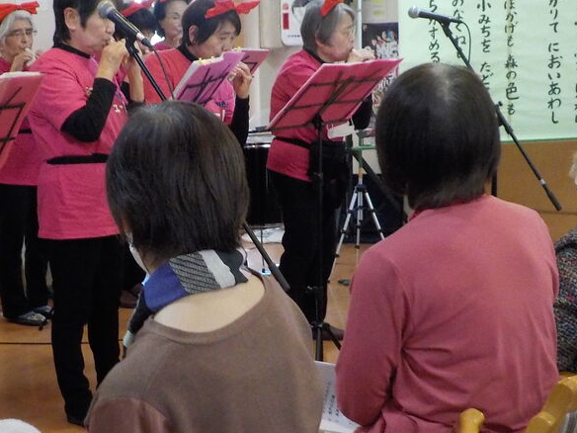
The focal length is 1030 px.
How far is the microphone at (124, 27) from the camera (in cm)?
299.8
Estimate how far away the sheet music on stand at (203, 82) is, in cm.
341.4
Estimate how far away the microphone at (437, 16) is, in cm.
403.9
